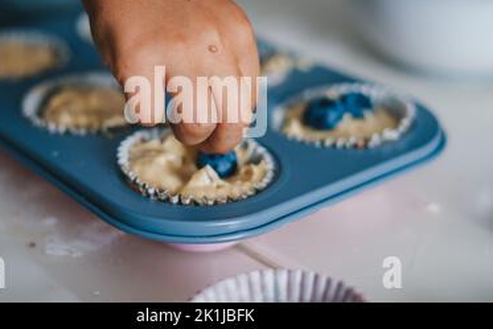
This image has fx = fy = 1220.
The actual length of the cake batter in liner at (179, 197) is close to 7.3 cm.
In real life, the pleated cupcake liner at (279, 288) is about 6.8 cm long.
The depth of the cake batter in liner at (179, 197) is 53.0 cm.
